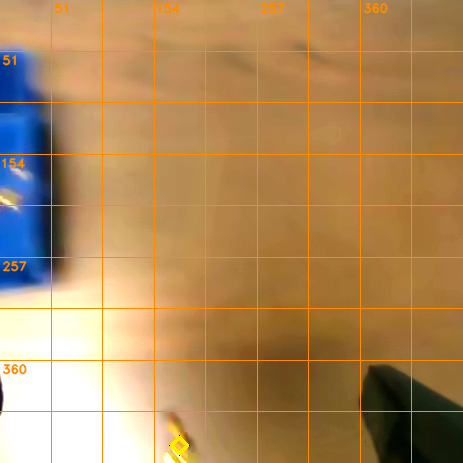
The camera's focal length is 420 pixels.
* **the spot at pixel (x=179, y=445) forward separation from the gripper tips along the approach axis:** 134 mm
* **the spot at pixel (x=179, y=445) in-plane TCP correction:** 8 mm to the left, then 221 mm down
